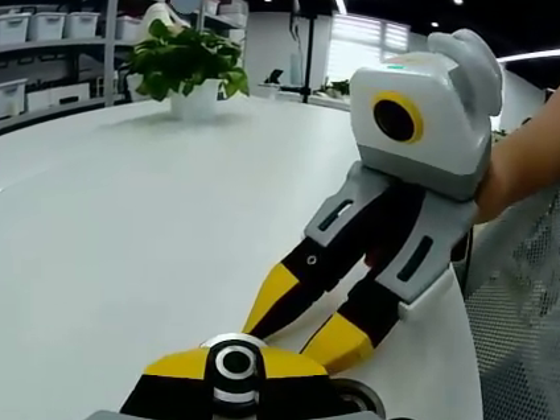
Give me the depth of point (219, 197). Answer in meters.
Point (219, 197) sits about 0.318 m away.
Which is farther out, point (399, 185) or point (106, 362)?
It's point (399, 185).
How far is point (221, 247) from point (106, 362) in meters?
Approximately 0.136 m.
depth of point (221, 247)
Answer in meters.
About 0.232 m.
I want to know how far point (297, 12) is from the camera. Answer in meters.
The camera is 1.696 m from point (297, 12).
Distance of point (268, 223) from the lens in meters?
It's roughly 0.281 m from the lens.
Estimate the true distance between point (399, 185) and point (131, 363). Answer in meters.
~0.183 m
Work out how far point (131, 363) is from the camera's viewpoint. Answer in meters.
Its depth is about 0.119 m.
